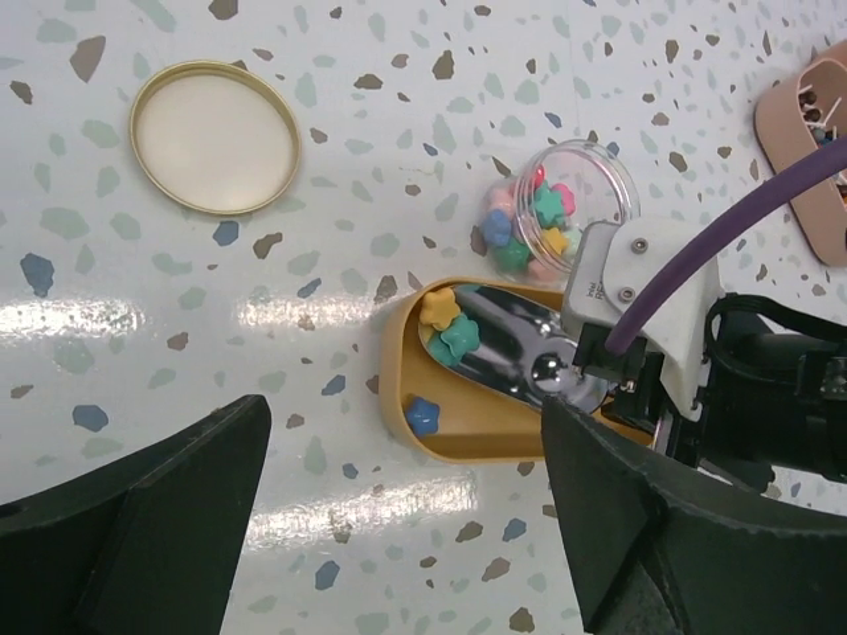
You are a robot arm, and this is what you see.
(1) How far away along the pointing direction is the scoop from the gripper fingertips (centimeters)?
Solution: 10cm
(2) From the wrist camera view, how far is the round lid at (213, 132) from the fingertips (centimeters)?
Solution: 22cm
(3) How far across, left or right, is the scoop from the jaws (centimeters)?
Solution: Right: 6cm
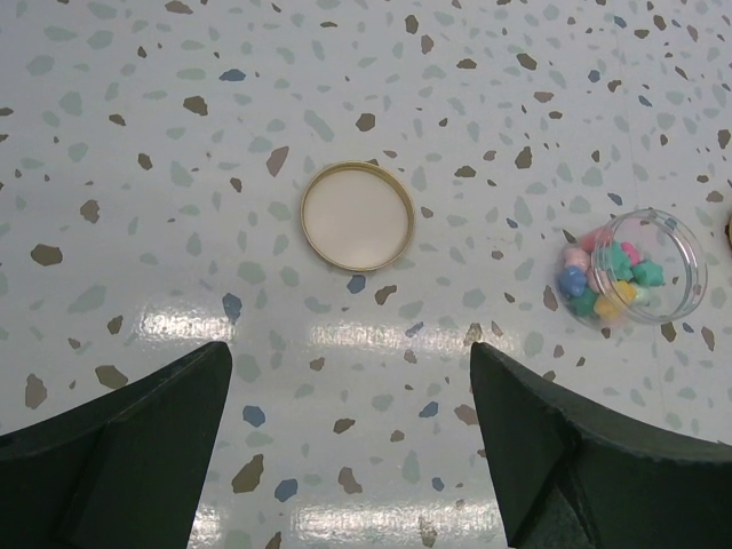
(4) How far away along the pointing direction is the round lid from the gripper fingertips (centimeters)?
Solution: 18cm
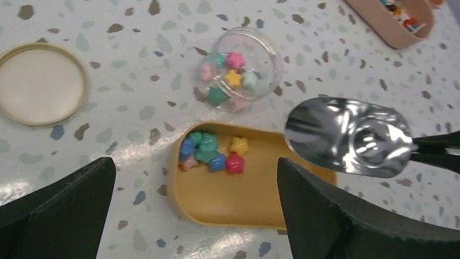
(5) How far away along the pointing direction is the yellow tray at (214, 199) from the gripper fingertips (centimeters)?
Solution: 7cm
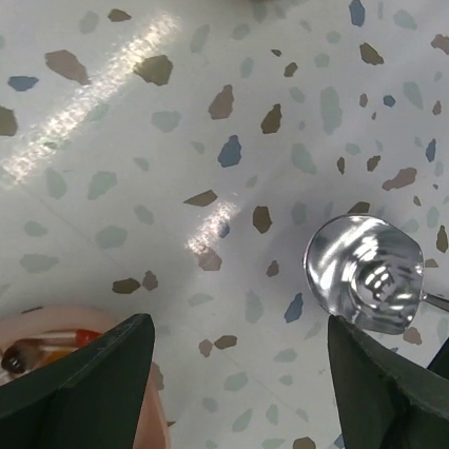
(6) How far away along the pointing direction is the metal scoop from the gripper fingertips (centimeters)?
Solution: 8cm
